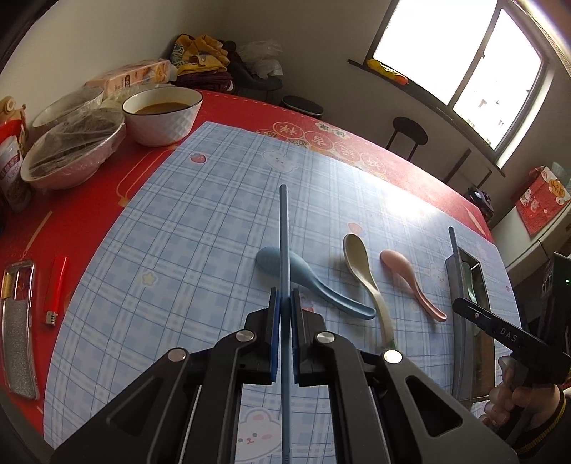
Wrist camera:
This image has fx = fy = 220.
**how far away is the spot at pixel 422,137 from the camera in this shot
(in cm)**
Around 102.7 cm.

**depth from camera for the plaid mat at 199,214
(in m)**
Roughly 0.254 m from the viewpoint.

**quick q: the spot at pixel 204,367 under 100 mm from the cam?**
yes

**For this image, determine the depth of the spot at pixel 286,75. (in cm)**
Estimated at 98.7 cm.

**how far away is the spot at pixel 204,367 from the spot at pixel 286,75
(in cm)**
Looks like 132.7 cm.

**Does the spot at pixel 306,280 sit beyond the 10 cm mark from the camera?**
yes

